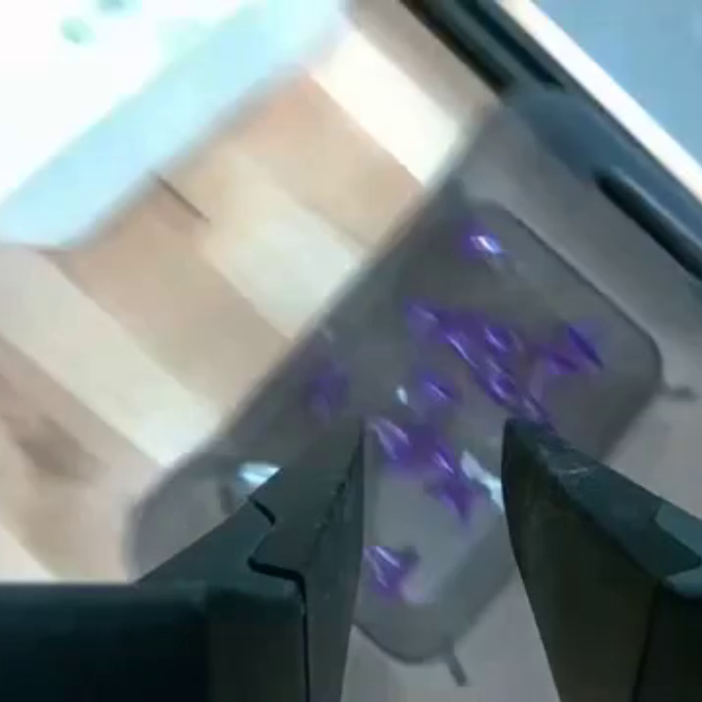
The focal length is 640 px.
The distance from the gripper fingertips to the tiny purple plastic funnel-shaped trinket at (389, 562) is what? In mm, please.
165 mm.
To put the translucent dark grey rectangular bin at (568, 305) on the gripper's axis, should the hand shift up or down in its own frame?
Down.
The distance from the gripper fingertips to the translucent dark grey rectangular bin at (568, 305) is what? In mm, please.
178 mm.
